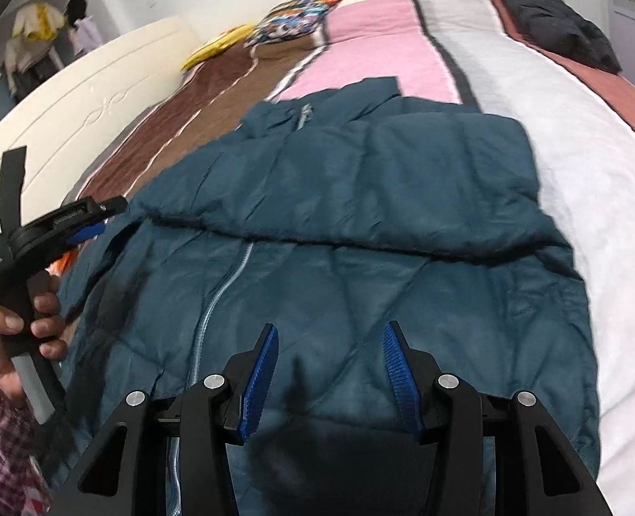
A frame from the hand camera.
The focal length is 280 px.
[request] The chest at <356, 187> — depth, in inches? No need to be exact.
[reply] Close to 9in.
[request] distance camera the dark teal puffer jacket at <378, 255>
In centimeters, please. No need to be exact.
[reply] 19cm or so.
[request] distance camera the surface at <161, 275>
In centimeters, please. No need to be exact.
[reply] That's 25cm.
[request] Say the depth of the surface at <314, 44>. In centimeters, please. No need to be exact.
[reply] About 84cm from the camera.
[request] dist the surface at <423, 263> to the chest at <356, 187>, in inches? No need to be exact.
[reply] I get 3in.
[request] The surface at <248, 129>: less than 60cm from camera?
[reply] Yes
